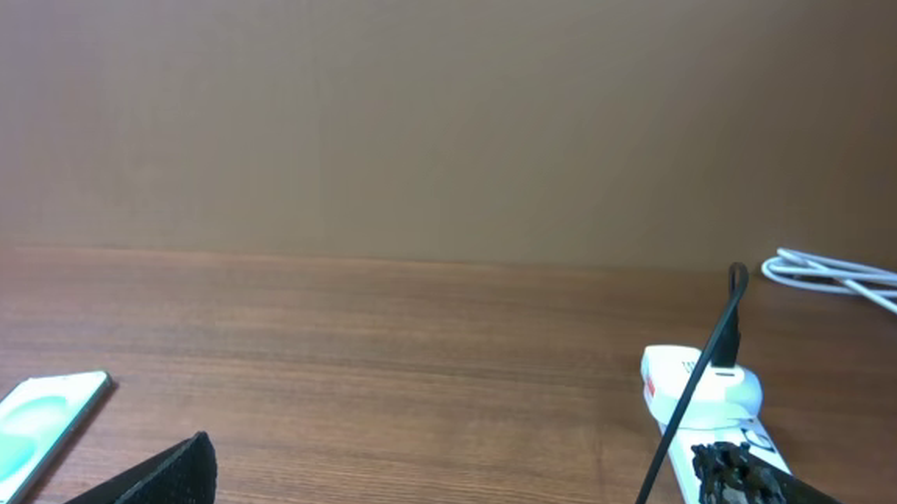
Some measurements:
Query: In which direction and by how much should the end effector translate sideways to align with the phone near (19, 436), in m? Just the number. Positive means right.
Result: -0.309
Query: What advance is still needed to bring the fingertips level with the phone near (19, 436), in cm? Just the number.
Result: 19.9
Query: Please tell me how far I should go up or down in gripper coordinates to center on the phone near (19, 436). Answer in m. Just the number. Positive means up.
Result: -0.174
